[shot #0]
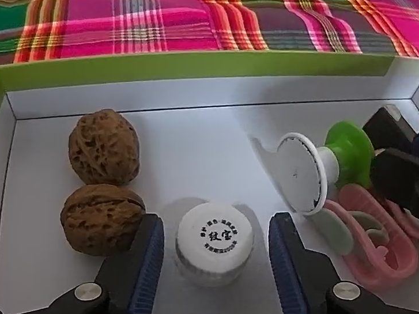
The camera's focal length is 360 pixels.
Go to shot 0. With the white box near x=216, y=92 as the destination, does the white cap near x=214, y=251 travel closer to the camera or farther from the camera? Farther
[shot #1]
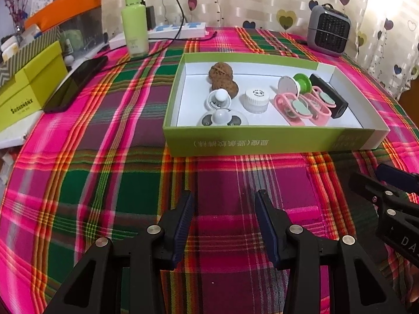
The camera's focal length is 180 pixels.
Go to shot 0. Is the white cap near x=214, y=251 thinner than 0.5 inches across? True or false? False
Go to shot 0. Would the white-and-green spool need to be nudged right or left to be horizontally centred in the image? Left
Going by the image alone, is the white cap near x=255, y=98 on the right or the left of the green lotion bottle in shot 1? Right
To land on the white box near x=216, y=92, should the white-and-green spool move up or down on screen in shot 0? Up
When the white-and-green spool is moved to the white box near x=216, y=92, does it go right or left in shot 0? Left
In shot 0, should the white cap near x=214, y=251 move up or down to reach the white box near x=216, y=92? Up
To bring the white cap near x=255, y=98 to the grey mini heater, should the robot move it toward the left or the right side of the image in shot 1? Right
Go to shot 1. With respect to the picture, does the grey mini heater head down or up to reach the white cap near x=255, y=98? Down
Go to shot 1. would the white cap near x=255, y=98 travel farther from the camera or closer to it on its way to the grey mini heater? Farther
